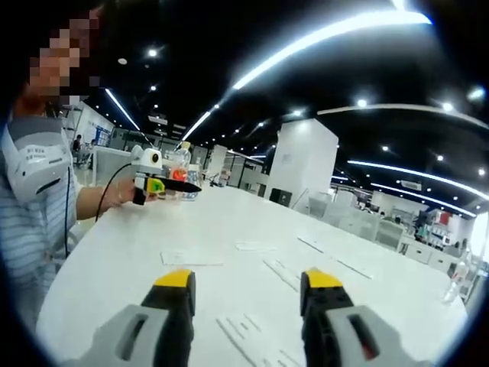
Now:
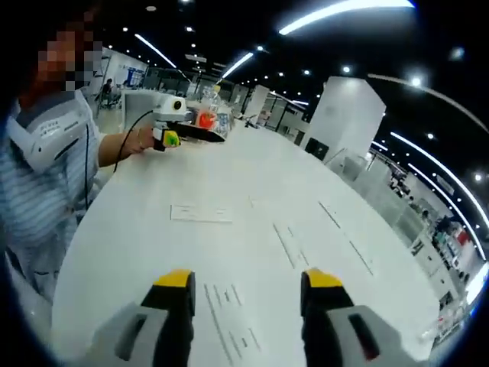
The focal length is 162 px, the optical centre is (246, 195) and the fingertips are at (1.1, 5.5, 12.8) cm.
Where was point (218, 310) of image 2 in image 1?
[240, 340]
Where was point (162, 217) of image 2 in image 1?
[152, 263]
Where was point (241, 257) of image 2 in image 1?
[243, 290]
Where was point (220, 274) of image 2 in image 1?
[226, 307]
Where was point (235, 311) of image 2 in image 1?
[257, 337]
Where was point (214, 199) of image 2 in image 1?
[201, 245]
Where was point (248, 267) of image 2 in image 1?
[253, 297]
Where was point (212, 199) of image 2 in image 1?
[199, 246]
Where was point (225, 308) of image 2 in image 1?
[247, 337]
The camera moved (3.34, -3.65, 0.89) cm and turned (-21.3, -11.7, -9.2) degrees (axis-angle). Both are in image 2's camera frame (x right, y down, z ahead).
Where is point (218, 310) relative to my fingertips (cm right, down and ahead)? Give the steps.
In image 1: (240, 340)
Lens distortion: too large to triangulate
Estimated depth: about 14.7 cm
Right of the camera: about -3.1 cm
Down from the camera: about 12.8 cm
From the fingertips = (right, down, depth) - fingertips = (-3.1, 12.8, 14.7) - (1.1, 5.5, 12.8) = (-4.2, 7.3, 1.9) cm
Would the fingertips close on that exact spot? no
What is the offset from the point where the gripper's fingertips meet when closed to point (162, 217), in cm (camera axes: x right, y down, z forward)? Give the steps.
In image 1: (152, 263)
Lens distortion: too large to triangulate
Estimated depth: about 22.7 cm
Right of the camera: about -13.1 cm
Down from the camera: about 3.4 cm
From the fingertips = (right, down, depth) - fingertips = (-13.1, 3.4, 22.7) - (1.1, 5.5, 12.8) = (-14.2, -2.1, 9.9) cm
Would the fingertips close on that exact spot? no
